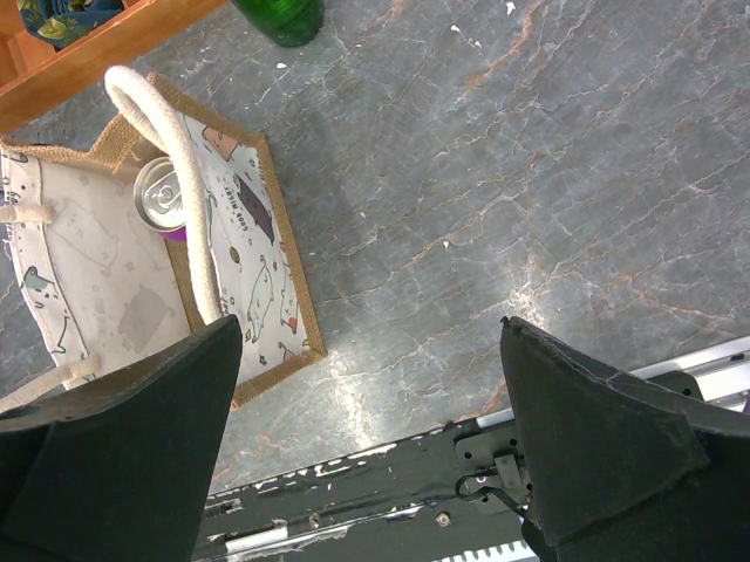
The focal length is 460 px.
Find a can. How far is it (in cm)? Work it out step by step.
Location: (157, 196)
Opposite edges: (150, 161), (165, 236)
Span in pixels = sqrt((165 - 150)^2 + (236 - 161)^2) = 76 px
Physical span ≈ 5.5 cm
Depth = focal length * physical span / span in pixels = 460 * 5.5 / 76 = 33.3 cm
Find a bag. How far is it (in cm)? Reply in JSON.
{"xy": [113, 292], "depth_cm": 38.3}
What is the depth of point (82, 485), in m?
0.068
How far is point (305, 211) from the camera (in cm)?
42.6
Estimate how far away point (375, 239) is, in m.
0.413
